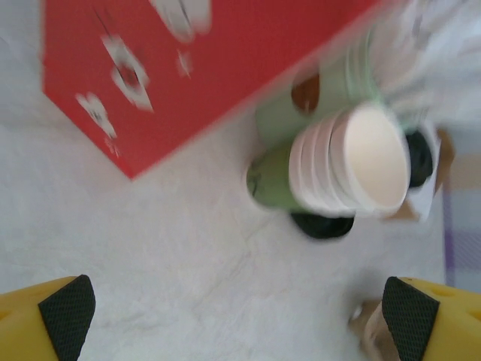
For the coffee near (x=419, y=157) to be deleted by the crop, which half of the frame should be trimmed off, left or right?
=> right
To slip past the coffee near (x=419, y=157) without contact, should the gripper travel along the left or right part of the frame?
=> left
